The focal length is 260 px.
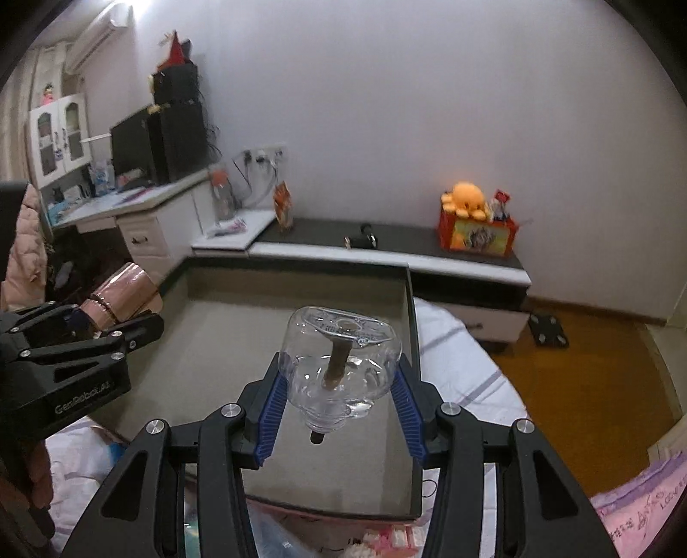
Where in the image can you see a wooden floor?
(593, 386)

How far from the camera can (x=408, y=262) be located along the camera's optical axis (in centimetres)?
95.9

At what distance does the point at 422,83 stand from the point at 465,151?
36.0cm

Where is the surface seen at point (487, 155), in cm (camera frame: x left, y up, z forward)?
(-66.6, 62.0, 92.8)

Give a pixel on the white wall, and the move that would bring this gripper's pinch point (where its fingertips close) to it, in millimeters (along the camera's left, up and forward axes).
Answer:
(408,107), offset (-294, 823, 758)

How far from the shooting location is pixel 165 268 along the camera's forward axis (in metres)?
0.986

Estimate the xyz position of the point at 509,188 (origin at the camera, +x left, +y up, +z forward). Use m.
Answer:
(-0.801, 0.499, 0.984)

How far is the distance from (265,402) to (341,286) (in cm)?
22.5

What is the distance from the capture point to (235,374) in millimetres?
230

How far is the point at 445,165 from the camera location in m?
1.009

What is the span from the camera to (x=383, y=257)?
97.6cm

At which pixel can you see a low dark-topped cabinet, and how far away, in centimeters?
[387,249], 103.0 centimeters

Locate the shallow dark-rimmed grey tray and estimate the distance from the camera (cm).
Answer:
[223,344], 26.0 cm

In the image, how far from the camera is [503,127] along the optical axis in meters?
0.821

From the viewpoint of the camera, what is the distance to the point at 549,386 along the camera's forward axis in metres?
0.876

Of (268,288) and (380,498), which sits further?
(268,288)

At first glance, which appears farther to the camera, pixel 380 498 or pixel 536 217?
pixel 536 217

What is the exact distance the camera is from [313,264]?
0.294 metres

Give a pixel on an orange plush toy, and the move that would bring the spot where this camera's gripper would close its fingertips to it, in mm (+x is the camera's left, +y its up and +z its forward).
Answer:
(468, 198), offset (-503, 410, 762)

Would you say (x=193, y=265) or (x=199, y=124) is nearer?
(x=193, y=265)

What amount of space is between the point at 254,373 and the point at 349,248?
2.776ft

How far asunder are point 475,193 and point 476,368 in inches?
35.16
